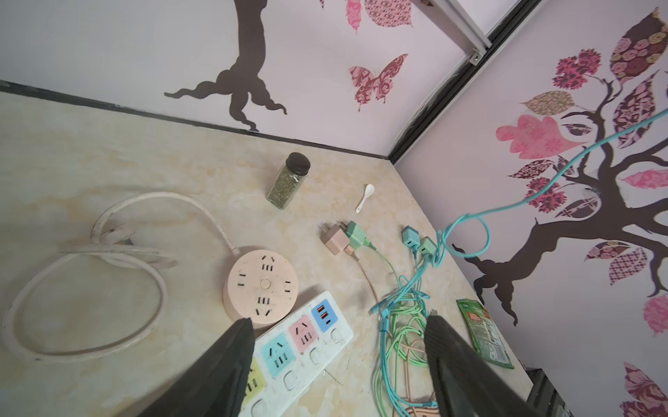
As the wrist camera sees it, which direction, left or right, takes the gripper away from contact with the white power strip?

right

If your eyes travel down the frame, which of the white power strip or the spice jar is the final one they meet?

the white power strip

